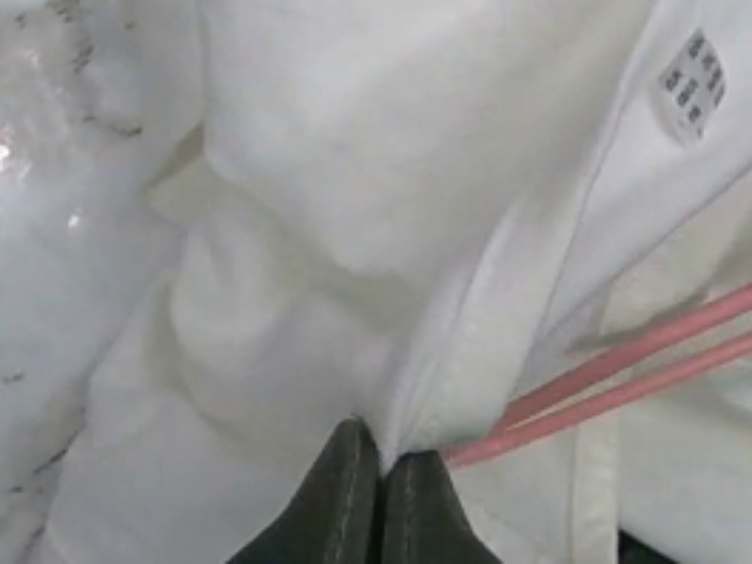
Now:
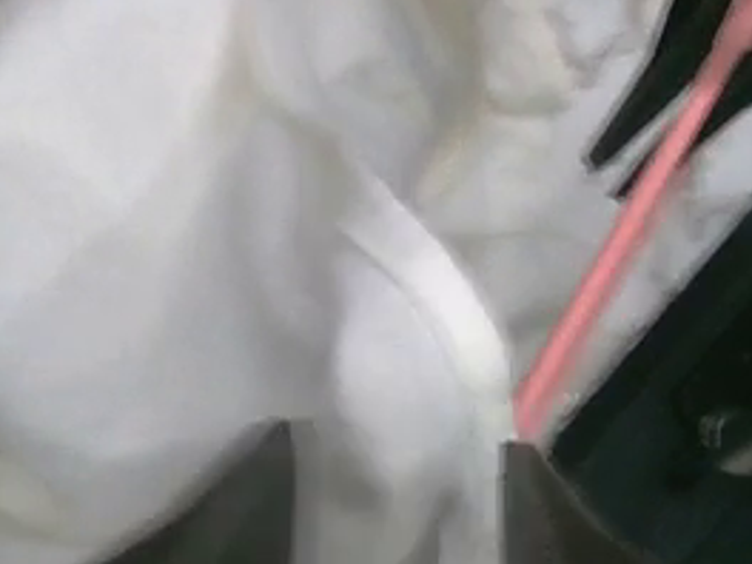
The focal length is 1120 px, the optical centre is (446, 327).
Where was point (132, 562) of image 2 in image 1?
on the gripper
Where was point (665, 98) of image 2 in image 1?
moved
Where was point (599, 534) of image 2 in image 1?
on the gripper
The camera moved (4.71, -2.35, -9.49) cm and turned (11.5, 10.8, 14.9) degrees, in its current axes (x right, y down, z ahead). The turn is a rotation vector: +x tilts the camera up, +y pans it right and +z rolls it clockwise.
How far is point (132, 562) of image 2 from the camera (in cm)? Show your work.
Match in image 1: it moves with the camera, so can't triangulate
Depth by eye: about 10.0 cm
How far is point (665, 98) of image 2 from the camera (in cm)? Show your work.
Match in image 1: it moved, so can't triangulate
Depth by eye: about 23.7 cm
